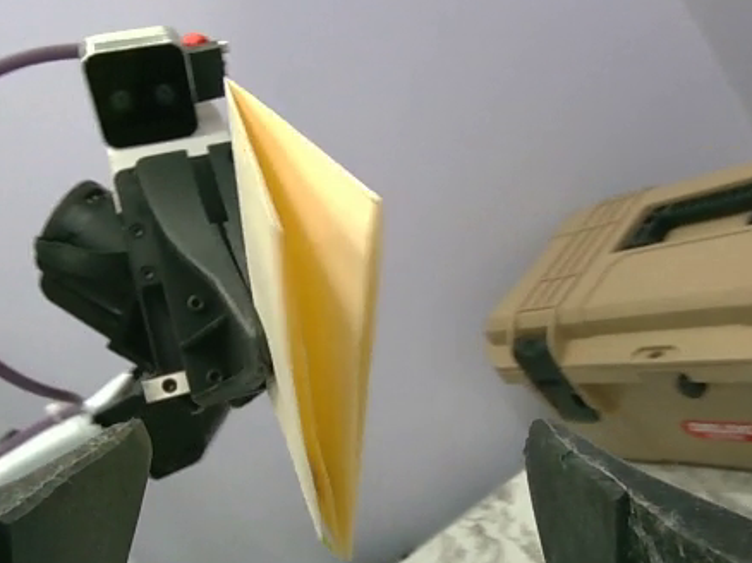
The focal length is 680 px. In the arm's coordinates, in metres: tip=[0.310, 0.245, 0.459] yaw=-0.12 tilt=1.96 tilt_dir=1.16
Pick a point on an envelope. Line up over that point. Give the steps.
Envelope: at (311, 222)
Where the gripper would land: (334, 434)
Offset right in the picture ≈ 0.027 m, ignoring height (the point only appears left of the landing spot because of the viewpoint)
Offset up in the picture ≈ -0.006 m, ignoring height (the point only appears above the landing spot because of the viewpoint)
Picture right, in the arm's axes = (cos(yaw), sin(yaw)) = (cos(-0.12), sin(-0.12)) = (0.993, -0.120)
Picture up, in the arm's axes = (-sin(yaw), cos(yaw)) = (0.120, 0.993)
Move = offset right × picture right + offset up × picture up = 0.027 × (0.993, -0.120) + (-0.006) × (0.120, 0.993) = (0.026, -0.009) m
Goal = tip + move = (0.310, 0.245) + (0.026, -0.009) = (0.336, 0.236) m
Distance to move = √(0.026² + (-0.009)²) = 0.028 m
Lined up already (within 0.02 m)? 0.028 ≥ 0.02, so no
